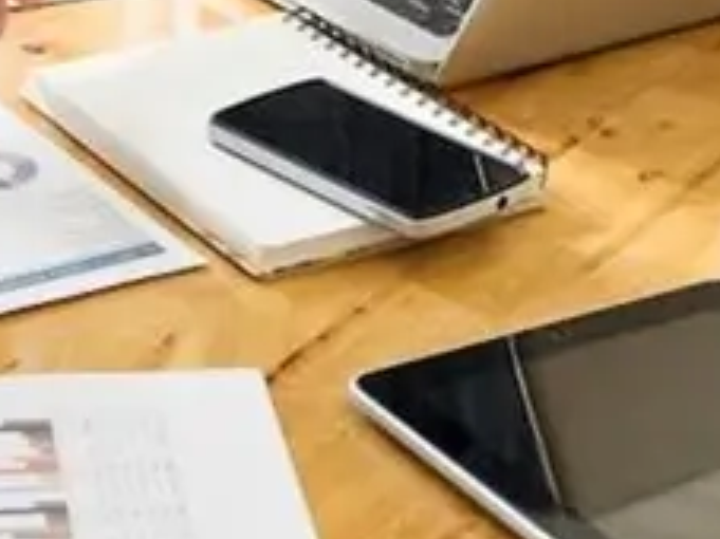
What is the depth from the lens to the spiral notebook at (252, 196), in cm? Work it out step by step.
Edge pixels: (26, 88), (543, 183)
Actual size parallel to the image plane ≈ 24.2 cm
Size in the image = sqrt((543 - 26)^2 + (183 - 88)^2) = 526 px
Focal length ≈ 2600 px
Depth = focal length * actual size / size in the image = 2600 * 24.2 / 526 = 119.6 cm
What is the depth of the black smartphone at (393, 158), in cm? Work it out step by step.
Edge pixels: (237, 101), (496, 215)
Actual size parallel to the image plane ≈ 12.3 cm
Size in the image = sqrt((496 - 237)^2 + (215 - 101)^2) = 283 px
Depth = focal length * actual size / size in the image = 2600 * 12.3 / 283 = 113.0 cm
